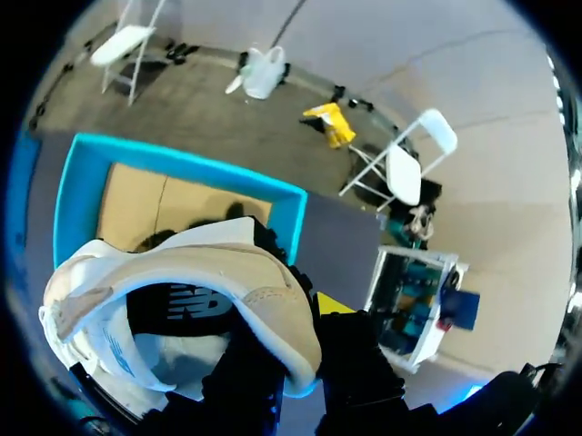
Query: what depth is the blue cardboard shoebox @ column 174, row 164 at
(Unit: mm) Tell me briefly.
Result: I'd say 204 millimeters.
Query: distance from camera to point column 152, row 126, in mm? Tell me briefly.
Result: Approximately 790 millimeters.
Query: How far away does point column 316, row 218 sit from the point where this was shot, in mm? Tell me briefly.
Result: Close to 424 millimeters.
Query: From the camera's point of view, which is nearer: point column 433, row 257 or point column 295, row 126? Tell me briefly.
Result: Point column 433, row 257 is nearer the lens.
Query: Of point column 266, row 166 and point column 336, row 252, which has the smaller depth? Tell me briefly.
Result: Should be point column 336, row 252.
